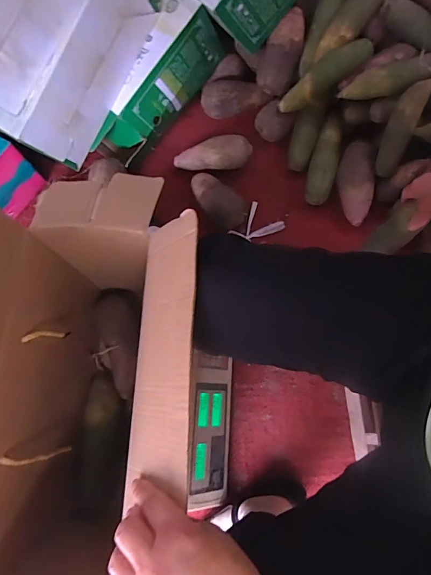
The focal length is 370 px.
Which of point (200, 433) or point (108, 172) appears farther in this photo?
point (108, 172)

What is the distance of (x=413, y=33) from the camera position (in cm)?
72.1

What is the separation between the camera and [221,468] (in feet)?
2.143

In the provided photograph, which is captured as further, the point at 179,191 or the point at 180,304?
the point at 179,191

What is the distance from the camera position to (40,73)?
625 mm

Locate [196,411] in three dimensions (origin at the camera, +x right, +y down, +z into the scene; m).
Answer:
(-0.033, 0.217, 0.644)

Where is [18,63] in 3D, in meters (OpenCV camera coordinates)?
(-0.311, -0.354, 0.593)

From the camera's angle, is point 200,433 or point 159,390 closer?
point 159,390

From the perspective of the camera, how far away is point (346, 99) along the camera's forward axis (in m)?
0.706

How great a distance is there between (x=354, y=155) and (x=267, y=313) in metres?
0.547

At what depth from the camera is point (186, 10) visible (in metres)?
0.708

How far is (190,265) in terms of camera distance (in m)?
0.315

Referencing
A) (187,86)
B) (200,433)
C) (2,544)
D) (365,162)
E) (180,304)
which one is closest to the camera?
(180,304)

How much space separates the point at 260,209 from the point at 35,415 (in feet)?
1.903

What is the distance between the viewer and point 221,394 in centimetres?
68.5

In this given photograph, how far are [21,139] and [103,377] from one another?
1.399 ft

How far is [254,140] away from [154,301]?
26.31 inches

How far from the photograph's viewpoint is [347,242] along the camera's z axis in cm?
78.1

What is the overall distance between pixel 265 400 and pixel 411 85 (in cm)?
65.6

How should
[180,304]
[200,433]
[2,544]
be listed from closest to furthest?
[180,304] < [2,544] < [200,433]

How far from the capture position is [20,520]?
410 mm

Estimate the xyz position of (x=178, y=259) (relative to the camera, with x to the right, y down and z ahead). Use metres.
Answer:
(-0.033, -0.026, 0.335)

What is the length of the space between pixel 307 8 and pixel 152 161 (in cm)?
44.3
